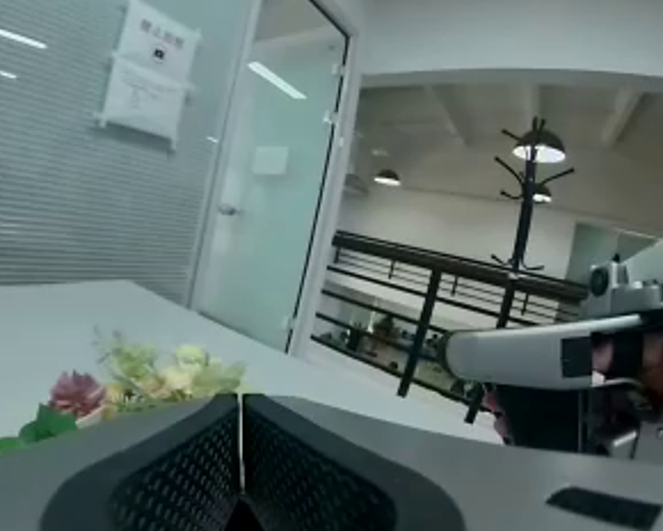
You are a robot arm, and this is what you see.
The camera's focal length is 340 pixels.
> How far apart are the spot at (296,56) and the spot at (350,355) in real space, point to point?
226.2 centimetres.
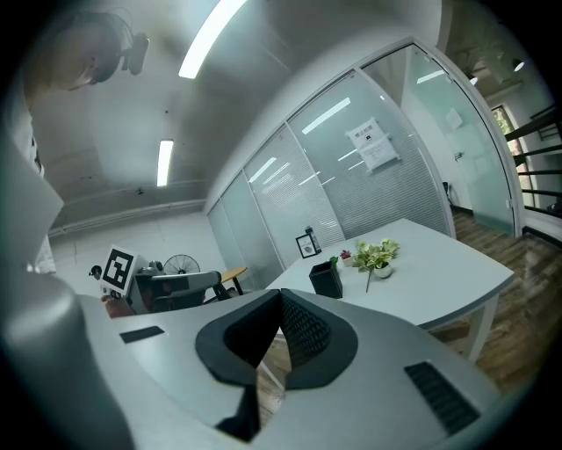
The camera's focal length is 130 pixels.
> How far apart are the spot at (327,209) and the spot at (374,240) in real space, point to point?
76.3 centimetres.
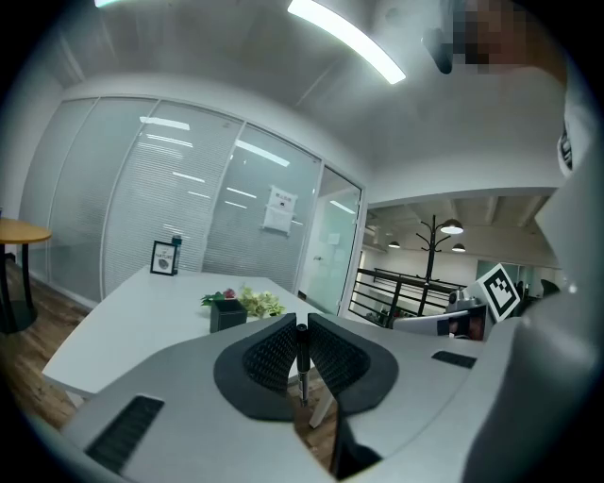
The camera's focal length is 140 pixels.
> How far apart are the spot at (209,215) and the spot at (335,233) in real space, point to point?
196.6 centimetres.
